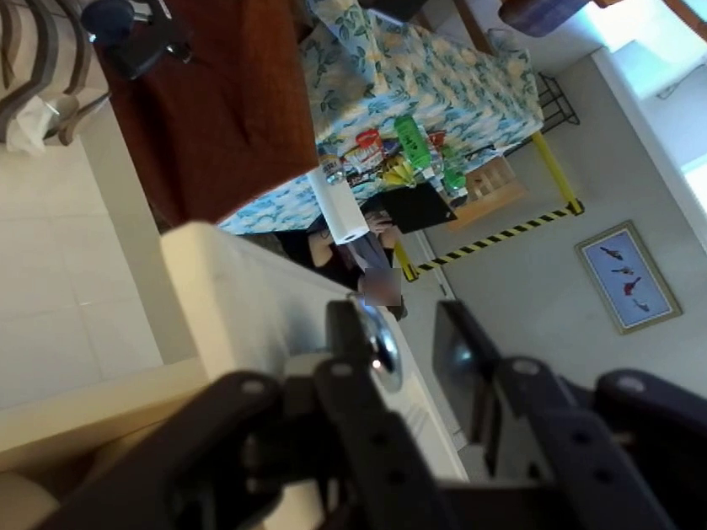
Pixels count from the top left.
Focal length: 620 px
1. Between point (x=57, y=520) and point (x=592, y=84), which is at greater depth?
Of point (x=57, y=520) and point (x=592, y=84), the one sitting further away is point (x=592, y=84).
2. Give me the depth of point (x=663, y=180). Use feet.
The camera is separated from point (x=663, y=180) by 14.4 feet.
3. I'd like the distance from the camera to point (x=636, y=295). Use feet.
Point (x=636, y=295) is at a depth of 14.5 feet.
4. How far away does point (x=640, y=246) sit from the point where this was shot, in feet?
Looking through the camera, point (x=640, y=246) is about 14.5 feet away.
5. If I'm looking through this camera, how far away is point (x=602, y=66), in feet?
The camera is separated from point (x=602, y=66) by 15.2 feet.
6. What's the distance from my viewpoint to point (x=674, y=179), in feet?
The z-distance from the camera to point (x=674, y=179) is 14.3 feet.
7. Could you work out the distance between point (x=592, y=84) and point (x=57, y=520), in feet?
The vector from point (x=592, y=84) to point (x=57, y=520) has a length of 16.7 feet.
